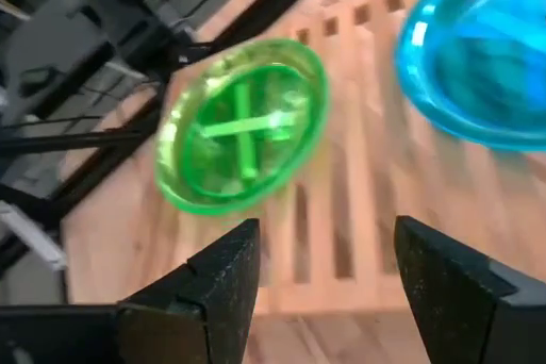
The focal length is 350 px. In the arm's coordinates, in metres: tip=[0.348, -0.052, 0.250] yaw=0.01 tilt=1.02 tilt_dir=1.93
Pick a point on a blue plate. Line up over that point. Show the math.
Blue plate: pixel (513, 66)
Where the gripper would land: (402, 294)
Offset right in the image: about 0.085 m
Offset up in the image: about 0.120 m
Image right, in the arm's axes = (cos(yaw), sin(yaw)) = (cos(0.01), sin(0.01)) = (1.000, 0.010)
Image up, in the arm's axes = (-sin(yaw), cos(yaw)) = (-0.010, 1.000)
Move = offset right * image right + offset up * image up = 0.085 * (1.000, 0.010) + 0.120 * (-0.010, 1.000) = (0.084, 0.121) m
Goal = tip + move = (0.348, -0.052) + (0.084, 0.121) = (0.432, 0.069) m
Distance to move = sqrt(0.084^2 + 0.121^2) = 0.147 m
Lined up before the move (within 0.02 m)? 0.147 >= 0.02, so no
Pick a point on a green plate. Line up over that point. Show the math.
Green plate: pixel (242, 125)
Where the gripper would land: (402, 294)
Offset right in the image: about -0.106 m
Offset up in the image: about 0.144 m
Image right, in the arm's axes = (cos(yaw), sin(yaw)) = (cos(0.01), sin(0.01)) = (1.000, 0.010)
Image up, in the arm's axes = (-sin(yaw), cos(yaw)) = (-0.010, 1.000)
Move = offset right * image right + offset up * image up = -0.106 * (1.000, 0.010) + 0.144 * (-0.010, 1.000) = (-0.107, 0.143) m
Goal = tip + move = (0.348, -0.052) + (-0.107, 0.143) = (0.241, 0.091) m
Distance to move = sqrt((-0.107)^2 + 0.143^2) = 0.179 m
Lined up before the move (within 0.02 m)? 0.179 >= 0.02, so no
